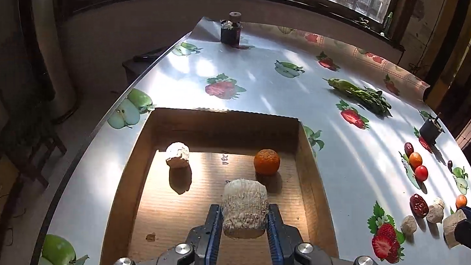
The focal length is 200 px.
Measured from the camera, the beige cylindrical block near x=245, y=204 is 0.107 metres away.
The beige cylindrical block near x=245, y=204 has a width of 0.025 metres.
